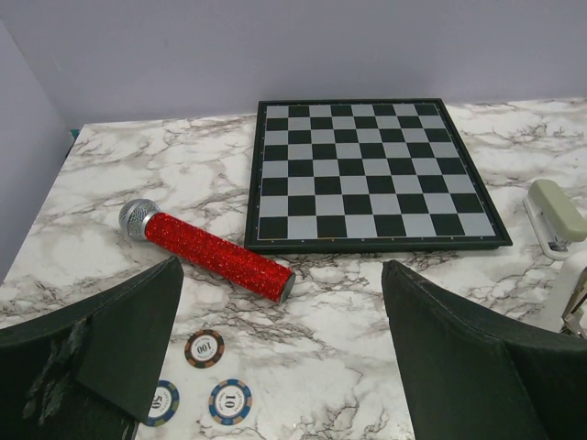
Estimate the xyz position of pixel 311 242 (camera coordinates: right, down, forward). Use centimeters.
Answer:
(1.8, 2.1, 42.6)

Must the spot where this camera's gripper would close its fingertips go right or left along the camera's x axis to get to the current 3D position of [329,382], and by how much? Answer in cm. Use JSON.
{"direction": "right", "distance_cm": 3.9}

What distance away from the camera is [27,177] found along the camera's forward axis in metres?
0.528

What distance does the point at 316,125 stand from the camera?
573mm

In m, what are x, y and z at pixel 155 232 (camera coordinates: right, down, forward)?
(-0.164, 0.009, 0.419)

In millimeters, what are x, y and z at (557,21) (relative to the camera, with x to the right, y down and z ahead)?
(407, -317, 555)

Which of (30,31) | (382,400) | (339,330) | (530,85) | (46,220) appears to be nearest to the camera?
(382,400)

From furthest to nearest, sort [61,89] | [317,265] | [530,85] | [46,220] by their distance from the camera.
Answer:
1. [530,85]
2. [61,89]
3. [46,220]
4. [317,265]

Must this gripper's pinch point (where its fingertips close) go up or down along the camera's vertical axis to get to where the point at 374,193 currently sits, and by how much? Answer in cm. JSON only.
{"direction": "up", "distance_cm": 5.9}

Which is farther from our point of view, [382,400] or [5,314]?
[5,314]

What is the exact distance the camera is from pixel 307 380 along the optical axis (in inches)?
13.53

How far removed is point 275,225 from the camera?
44.2cm

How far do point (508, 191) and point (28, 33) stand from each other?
73.1 cm

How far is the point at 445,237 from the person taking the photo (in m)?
0.426

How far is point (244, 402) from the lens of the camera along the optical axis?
332mm

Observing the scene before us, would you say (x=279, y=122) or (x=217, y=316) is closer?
(x=217, y=316)

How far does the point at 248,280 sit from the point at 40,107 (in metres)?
0.474

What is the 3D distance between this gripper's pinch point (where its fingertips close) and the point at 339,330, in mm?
250

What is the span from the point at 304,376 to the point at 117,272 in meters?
0.251

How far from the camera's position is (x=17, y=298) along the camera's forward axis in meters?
0.406

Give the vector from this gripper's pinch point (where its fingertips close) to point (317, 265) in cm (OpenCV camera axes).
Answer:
(3.2, 3.0, 27.9)

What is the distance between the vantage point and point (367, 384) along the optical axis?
0.341 m

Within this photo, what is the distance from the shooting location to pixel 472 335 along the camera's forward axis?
0.075 meters

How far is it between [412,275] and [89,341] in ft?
0.317

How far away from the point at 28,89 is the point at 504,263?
71.9 centimetres

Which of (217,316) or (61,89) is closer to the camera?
(217,316)

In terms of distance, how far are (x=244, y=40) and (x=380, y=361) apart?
49.0 cm
